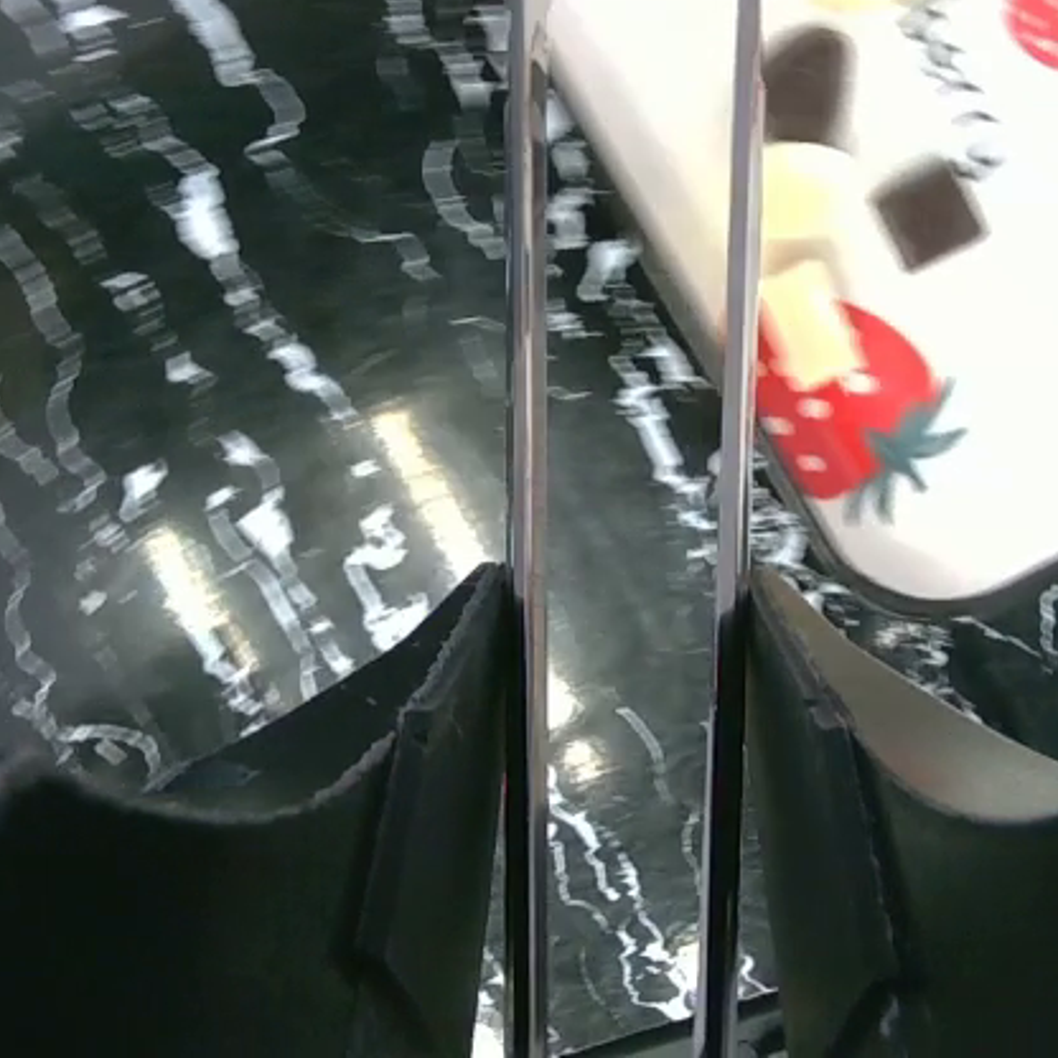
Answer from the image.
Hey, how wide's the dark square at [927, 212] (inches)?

The dark square at [927, 212]: about 1.0 inches.

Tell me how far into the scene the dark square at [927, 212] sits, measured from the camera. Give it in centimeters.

The dark square at [927, 212] sits about 30.2 centimeters away.

